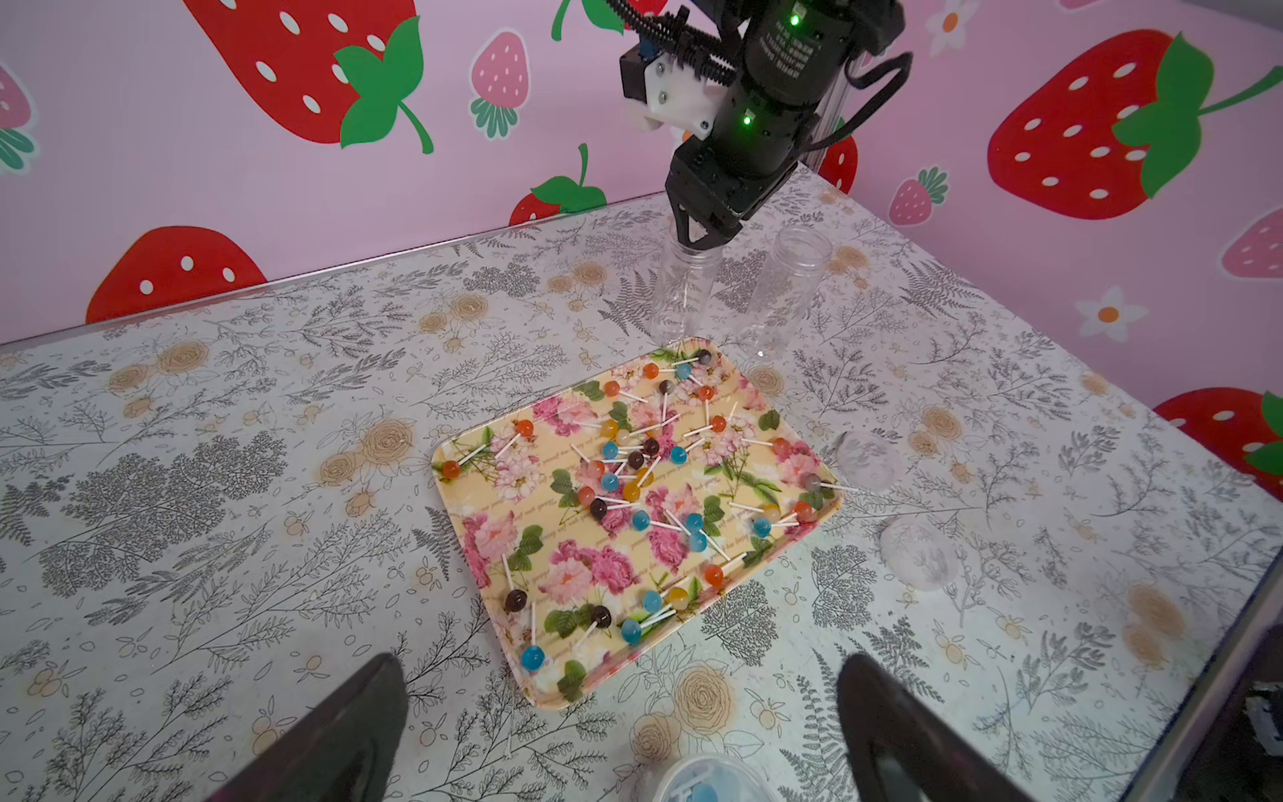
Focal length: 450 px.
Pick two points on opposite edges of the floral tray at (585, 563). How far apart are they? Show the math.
True size: about 21.3 cm
Edge pixels: (588, 380), (691, 617)
Size in the image = sqrt((691 - 588)^2 + (617 - 380)^2) = 258 px
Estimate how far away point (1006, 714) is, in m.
0.308
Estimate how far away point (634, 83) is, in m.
0.326
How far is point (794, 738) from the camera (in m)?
0.289
